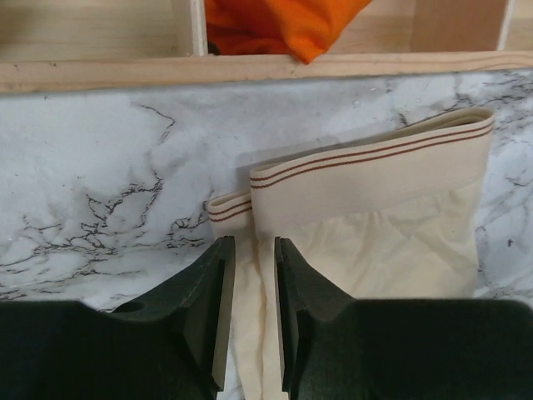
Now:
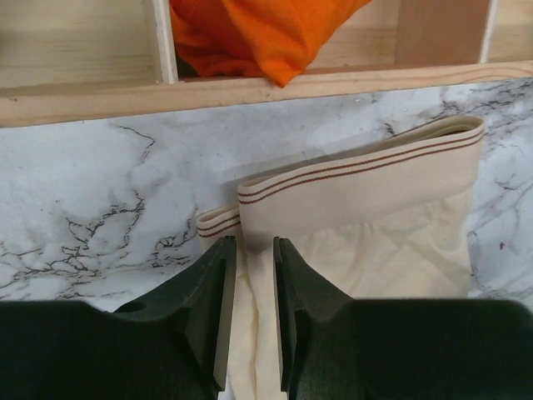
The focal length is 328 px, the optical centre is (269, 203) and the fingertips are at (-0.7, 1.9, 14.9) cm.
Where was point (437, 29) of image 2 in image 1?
[455, 18]
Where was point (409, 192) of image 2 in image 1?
[420, 181]
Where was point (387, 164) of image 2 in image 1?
[398, 153]
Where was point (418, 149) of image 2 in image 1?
[429, 139]
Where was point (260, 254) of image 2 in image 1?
[270, 239]
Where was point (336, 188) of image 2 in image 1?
[346, 176]
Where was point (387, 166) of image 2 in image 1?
[398, 155]
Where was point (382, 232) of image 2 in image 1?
[391, 222]
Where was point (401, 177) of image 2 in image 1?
[414, 167]
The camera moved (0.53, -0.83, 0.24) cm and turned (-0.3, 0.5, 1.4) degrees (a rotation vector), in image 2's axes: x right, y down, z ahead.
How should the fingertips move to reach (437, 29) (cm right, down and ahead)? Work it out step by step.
Match in image 1: (455, 18)
Lens distortion: small
Corrected for the turn = (455, 18) rotated by (0.3, -0.5, -1.4) degrees = (447, 12)
Shift in y = 12 - 29 = -17 px
Pixels from centre = 12 - 203 = -191 px
Depth = (focal length * move down - pixels from centre * move ahead) / shift = (328 * (-0.83) - (-191) * 0.24) / (-17) = (-272.24 - (-45.84)) / (-17) = -226.4 / (-17) = 13.3 cm
Right of the camera: about 6.9 cm
Down from the camera: about -7.2 cm
From the fingertips = (right, down, depth) - fingertips = (6.9, -7.2, 13.3) - (-0.7, 1.9, 14.9) = (7.6, -9.1, -1.6) cm
Between the fingers? no
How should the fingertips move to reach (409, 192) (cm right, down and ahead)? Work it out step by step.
Match in image 1: (420, 181)
Lens distortion: small
Corrected for the turn = (420, 181) rotated by (0.3, -0.5, -1.4) degrees = (416, 176)
Shift in y = 176 - 192 = -16 px
Pixels from centre = 176 - 203 = -27 px
Depth = (focal length * move down - pixels from centre * move ahead) / shift = (328 * (-0.83) - (-27) * 0.24) / (-16) = (-272.24 - (-6.48)) / (-16) = -265.76 / (-16) = 16.6 cm
Right of the camera = (x - centre x) * depth / focal length = (409 - 269) * 16.6 / 328 = 7.1 cm
Down from the camera = (y - centre y) * depth / focal length = (192 - 203) * 16.6 / 328 = -0.6 cm
From the fingertips = (right, down, depth) - fingertips = (7.1, -0.6, 16.6) - (-0.7, 1.9, 14.9) = (7.8, -2.5, 1.7) cm
Between the fingers? no
